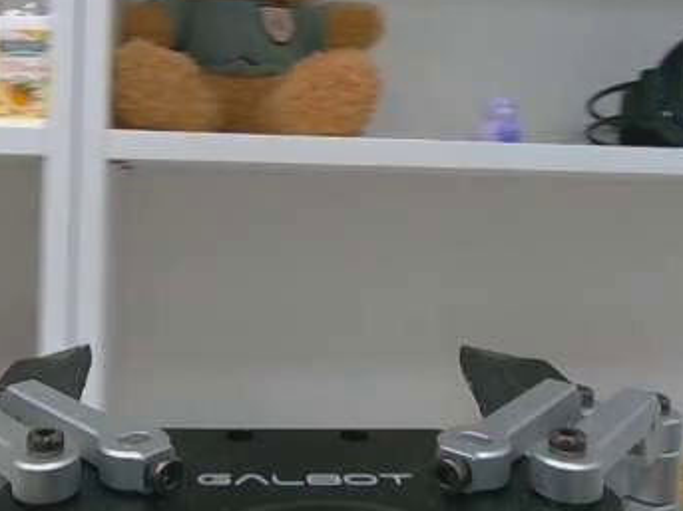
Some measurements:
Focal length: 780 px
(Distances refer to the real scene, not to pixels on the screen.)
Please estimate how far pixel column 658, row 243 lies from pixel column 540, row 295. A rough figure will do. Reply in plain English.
distance from pixel column 658, row 243 to pixel column 540, row 295 is roughly 5 inches
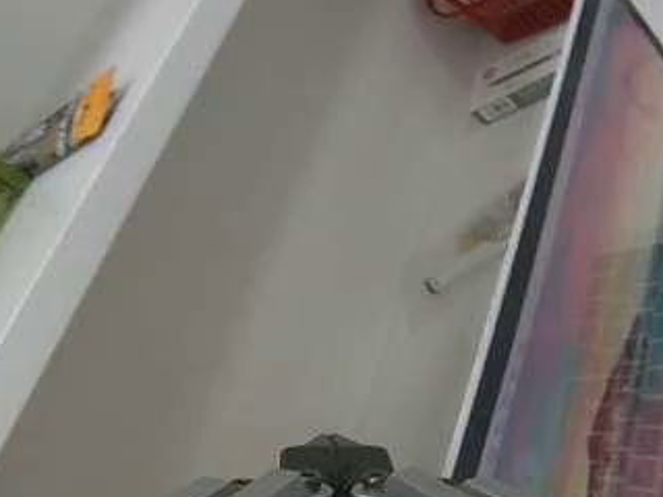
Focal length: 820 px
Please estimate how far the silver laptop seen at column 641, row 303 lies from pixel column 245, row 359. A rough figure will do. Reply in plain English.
distance from the silver laptop seen at column 641, row 303 to pixel column 245, row 359 is roughly 13 inches
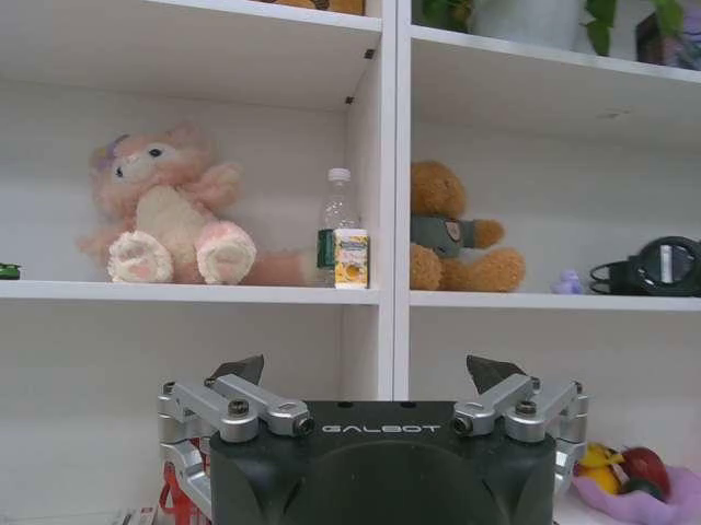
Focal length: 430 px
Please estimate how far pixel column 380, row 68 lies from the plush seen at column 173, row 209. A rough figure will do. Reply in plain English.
distance from pixel column 380, row 68 to the plush seen at column 173, row 209 is roughly 13 inches
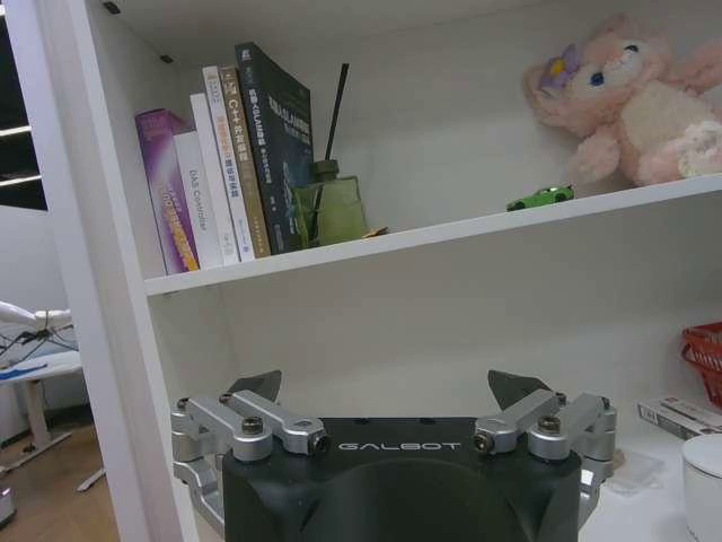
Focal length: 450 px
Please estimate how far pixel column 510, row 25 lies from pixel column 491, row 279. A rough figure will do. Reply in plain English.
distance from pixel column 510, row 25 to pixel column 491, row 279 is roughly 16 inches
